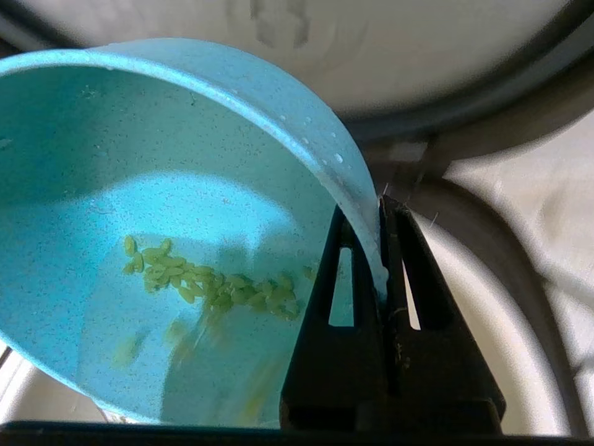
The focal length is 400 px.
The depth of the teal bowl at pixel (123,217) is 0.167 meters.
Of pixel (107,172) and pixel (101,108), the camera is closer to pixel (101,108).
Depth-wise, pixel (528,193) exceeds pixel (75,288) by 0.240 meters.
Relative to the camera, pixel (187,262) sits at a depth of 0.174 meters.
